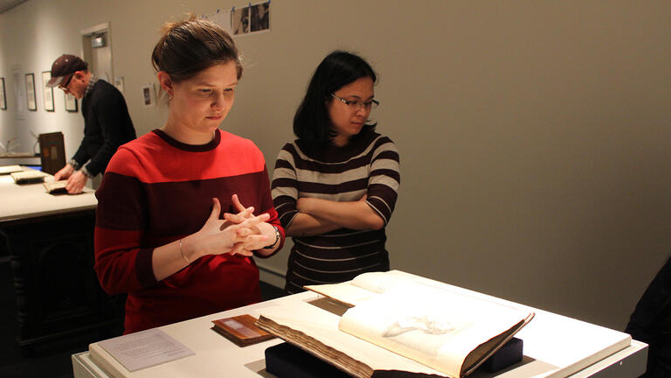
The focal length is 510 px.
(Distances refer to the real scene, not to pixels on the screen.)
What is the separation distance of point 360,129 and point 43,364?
2.27 metres

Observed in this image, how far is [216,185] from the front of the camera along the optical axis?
1312 mm

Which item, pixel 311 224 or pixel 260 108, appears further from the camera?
pixel 260 108

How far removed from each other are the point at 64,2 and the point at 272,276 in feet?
18.0

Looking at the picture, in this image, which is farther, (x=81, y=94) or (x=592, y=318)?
(x=81, y=94)

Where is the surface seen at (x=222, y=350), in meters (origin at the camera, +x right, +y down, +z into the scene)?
(-0.21, 0.30, 0.95)

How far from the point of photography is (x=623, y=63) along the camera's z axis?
2.14 metres

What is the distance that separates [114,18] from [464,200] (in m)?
5.03

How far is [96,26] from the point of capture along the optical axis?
20.8 feet

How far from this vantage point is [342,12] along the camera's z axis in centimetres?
333

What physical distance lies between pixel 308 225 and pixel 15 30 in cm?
946

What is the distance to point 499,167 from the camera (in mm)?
2596

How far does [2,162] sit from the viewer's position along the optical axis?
596 cm

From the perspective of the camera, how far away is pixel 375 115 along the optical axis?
3.16 m

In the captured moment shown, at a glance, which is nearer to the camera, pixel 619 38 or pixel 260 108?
pixel 619 38

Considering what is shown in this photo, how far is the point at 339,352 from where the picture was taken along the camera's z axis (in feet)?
2.45

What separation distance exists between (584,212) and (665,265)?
3.04ft

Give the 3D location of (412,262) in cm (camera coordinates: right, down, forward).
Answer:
(46, 44, 307)

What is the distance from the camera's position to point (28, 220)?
2602 millimetres

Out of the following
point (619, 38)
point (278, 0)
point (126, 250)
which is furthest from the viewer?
point (278, 0)

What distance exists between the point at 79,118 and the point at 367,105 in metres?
6.53

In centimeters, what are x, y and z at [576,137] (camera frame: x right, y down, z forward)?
(108, -23, 231)

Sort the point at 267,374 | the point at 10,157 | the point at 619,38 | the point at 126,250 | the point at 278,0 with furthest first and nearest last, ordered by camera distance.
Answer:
the point at 10,157 → the point at 278,0 → the point at 619,38 → the point at 126,250 → the point at 267,374
